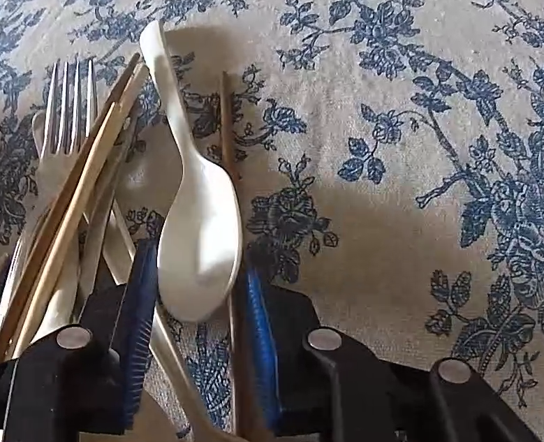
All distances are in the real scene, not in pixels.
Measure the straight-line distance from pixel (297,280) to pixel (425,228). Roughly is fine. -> 46 millimeters
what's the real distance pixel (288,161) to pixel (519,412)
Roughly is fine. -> 120 millimeters
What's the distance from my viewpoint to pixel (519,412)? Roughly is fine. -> 107 millimeters
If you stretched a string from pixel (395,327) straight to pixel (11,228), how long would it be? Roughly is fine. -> 151 millimeters
